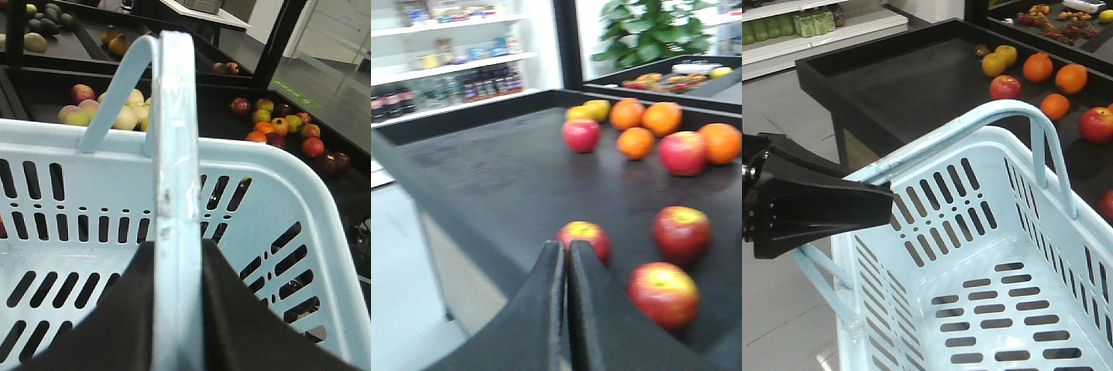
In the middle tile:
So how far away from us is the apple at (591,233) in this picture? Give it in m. 0.499 m
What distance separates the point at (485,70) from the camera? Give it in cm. 312.1 cm
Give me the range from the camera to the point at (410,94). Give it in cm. 282.4 cm
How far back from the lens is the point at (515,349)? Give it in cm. 6.4 cm
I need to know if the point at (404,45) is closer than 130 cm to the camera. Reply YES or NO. NO
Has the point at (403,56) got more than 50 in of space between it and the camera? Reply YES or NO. YES
